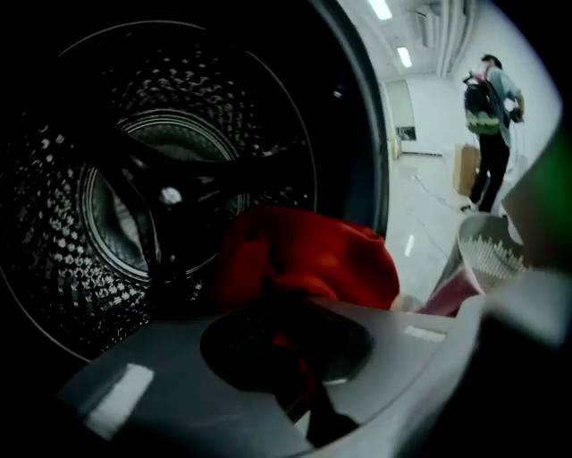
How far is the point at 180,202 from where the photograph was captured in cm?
36.6

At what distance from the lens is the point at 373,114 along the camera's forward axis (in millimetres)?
106

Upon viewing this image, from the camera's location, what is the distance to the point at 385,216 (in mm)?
202

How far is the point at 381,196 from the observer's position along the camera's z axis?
6.30 inches

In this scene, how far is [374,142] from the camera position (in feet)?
0.39

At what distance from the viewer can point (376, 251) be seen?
129 millimetres

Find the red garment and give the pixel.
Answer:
[307,260]

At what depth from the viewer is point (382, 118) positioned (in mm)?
141

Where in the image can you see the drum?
(134, 178)

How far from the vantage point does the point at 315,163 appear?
0.617 ft

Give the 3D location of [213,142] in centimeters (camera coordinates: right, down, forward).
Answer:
(-24.7, -29.8, 39.8)
